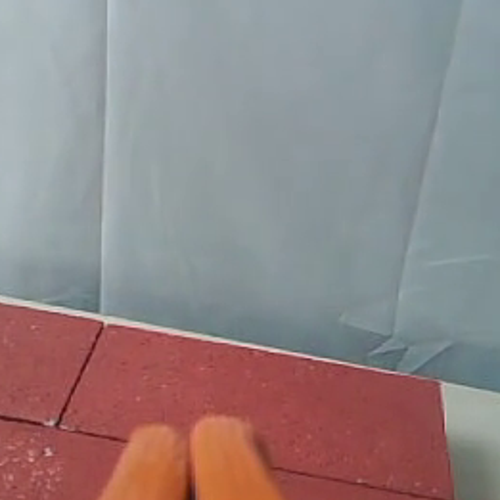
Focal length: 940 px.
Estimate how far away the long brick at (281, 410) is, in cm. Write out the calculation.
Physical size ≈ 23.3 cm
Endpoints: (85, 373), (444, 441)
Size in pixels = √((444 − 85)² + (441 − 373)²) = 365 px
Distance from the camera = focal length × physical size / size in pixels = 940 × 23.3 / 365 = 60.0 cm
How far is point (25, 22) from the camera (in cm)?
70.7
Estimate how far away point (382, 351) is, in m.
0.759
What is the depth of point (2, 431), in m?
0.561
